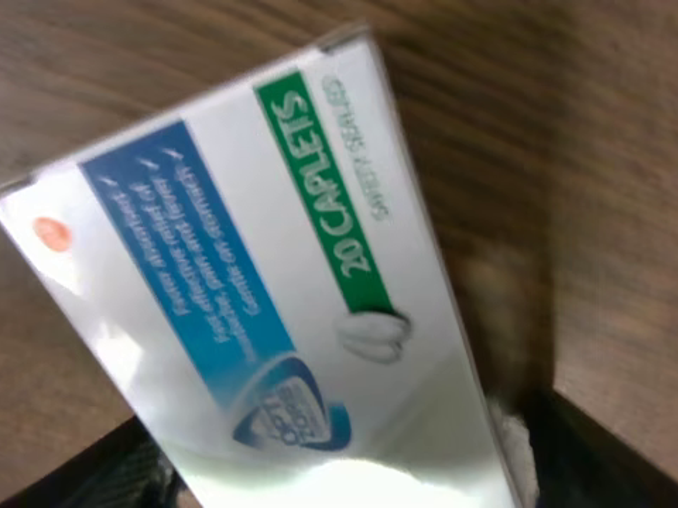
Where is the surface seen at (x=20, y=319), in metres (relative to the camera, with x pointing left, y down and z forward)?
(0.064, 0.013, 0.092)

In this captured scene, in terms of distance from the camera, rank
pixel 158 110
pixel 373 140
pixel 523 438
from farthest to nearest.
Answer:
pixel 523 438
pixel 158 110
pixel 373 140

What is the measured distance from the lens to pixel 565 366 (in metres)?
0.09

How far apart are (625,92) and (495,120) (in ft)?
0.07

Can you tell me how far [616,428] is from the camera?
0.324ft

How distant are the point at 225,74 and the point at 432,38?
3.3cm

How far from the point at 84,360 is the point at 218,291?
50 millimetres

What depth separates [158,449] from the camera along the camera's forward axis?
84 mm

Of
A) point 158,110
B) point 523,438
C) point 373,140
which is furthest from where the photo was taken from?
point 523,438

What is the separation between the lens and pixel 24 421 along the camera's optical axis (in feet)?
0.33

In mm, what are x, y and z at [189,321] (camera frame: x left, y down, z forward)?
(22, 10, 67)

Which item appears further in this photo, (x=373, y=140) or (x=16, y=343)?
(x=16, y=343)

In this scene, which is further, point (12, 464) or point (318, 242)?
point (12, 464)

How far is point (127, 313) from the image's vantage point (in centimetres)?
6.7

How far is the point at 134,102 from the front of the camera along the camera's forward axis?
0.07 m

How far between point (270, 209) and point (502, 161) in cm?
4.2

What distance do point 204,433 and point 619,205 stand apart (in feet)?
0.27

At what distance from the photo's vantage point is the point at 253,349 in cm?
6.8

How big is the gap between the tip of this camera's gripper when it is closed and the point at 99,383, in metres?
0.05

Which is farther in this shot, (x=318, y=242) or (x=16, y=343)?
(x=16, y=343)

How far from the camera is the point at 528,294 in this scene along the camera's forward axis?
0.285ft

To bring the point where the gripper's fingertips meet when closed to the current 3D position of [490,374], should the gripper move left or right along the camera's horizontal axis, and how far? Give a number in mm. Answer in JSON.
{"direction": "right", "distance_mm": 31}

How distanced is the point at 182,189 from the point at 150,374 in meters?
0.03

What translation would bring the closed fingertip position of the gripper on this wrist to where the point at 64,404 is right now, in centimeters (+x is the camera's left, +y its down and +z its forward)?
(6.0, -0.2, 0.5)

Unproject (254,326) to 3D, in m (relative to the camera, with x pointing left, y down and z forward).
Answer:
(0.012, 0.011, 0.066)

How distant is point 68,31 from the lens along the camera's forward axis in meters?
0.07
